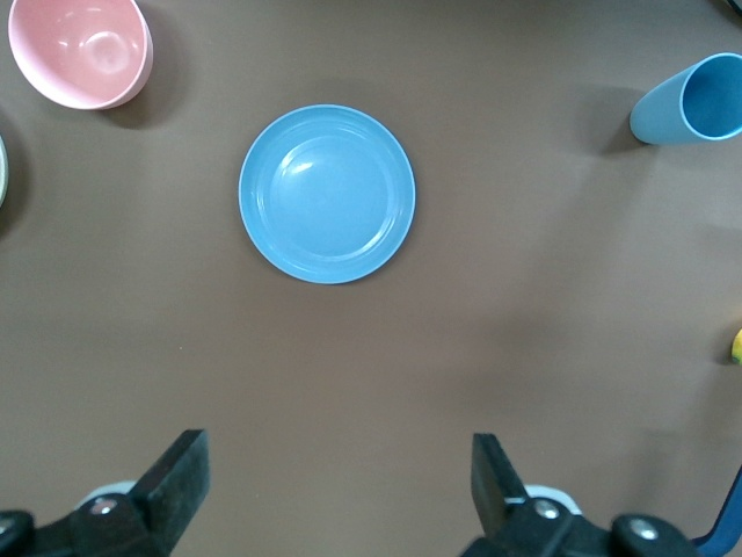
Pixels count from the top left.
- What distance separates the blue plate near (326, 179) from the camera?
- I'd estimate 52.0 cm.
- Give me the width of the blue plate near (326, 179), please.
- Around 19.9 cm across.
